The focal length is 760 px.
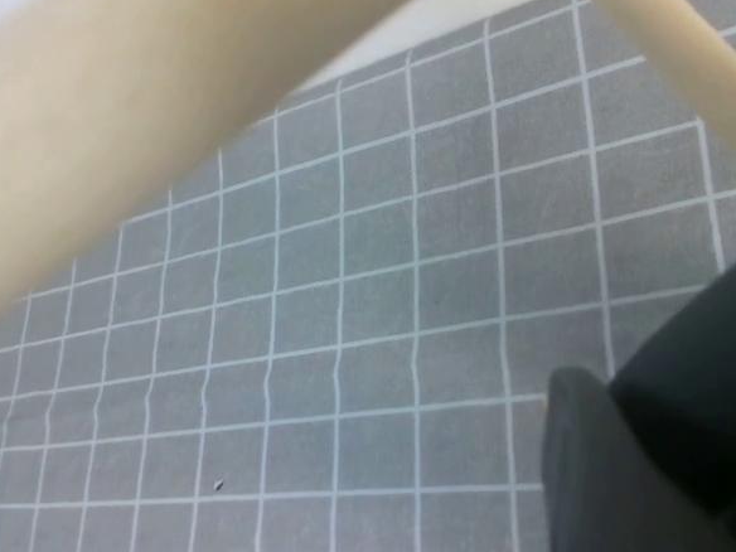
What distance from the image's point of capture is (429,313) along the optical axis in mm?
395

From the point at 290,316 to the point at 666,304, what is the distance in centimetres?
20.8

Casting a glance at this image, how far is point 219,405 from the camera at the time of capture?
0.454 metres

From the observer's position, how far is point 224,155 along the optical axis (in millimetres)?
523

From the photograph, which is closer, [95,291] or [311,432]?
[311,432]

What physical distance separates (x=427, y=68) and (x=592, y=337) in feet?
0.638

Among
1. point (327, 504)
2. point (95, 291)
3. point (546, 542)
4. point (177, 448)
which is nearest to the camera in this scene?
point (546, 542)

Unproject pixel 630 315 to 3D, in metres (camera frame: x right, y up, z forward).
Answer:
(0.116, -0.018, 0.340)

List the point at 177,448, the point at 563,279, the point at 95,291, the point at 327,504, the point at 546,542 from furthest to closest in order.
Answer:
1. the point at 95,291
2. the point at 177,448
3. the point at 327,504
4. the point at 563,279
5. the point at 546,542

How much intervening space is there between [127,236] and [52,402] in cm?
12.9

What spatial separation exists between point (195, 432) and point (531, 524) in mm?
215

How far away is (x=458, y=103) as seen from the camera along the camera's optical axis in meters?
0.430

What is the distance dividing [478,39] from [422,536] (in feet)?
0.888

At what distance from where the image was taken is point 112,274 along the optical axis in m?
0.550

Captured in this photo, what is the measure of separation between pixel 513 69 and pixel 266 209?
0.173 metres

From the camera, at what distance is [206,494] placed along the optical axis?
0.439 meters

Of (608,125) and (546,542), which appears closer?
(546,542)

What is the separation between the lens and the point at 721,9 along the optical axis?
0.365m

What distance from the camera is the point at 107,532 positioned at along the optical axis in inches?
18.62

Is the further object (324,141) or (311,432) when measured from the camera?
(324,141)

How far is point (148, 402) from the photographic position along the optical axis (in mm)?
489

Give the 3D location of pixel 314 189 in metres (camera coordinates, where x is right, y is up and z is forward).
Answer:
(-0.033, 0.053, 0.467)

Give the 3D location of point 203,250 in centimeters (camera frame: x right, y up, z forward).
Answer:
(-10.9, 1.7, 50.6)
